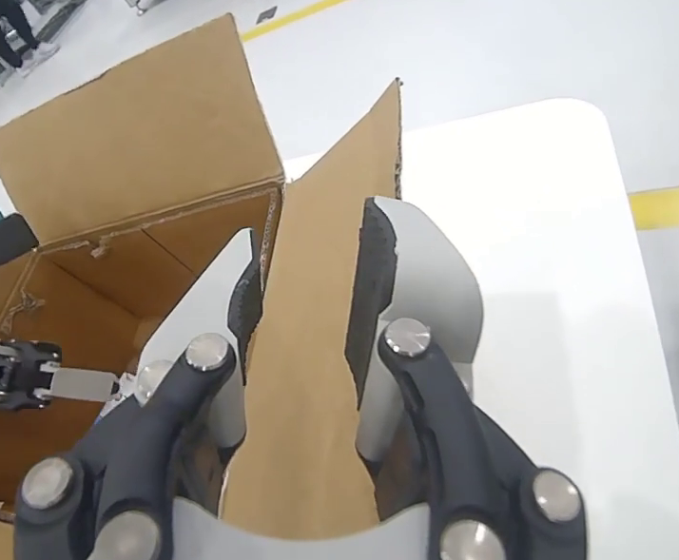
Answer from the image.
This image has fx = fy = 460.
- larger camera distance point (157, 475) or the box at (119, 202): the box at (119, 202)
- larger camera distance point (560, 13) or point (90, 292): point (560, 13)
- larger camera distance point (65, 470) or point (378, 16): point (378, 16)
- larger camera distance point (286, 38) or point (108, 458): point (286, 38)
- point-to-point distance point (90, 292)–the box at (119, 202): 15.1 centimeters
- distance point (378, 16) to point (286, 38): 47.5 centimeters
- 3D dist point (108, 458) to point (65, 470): 0.6 centimeters
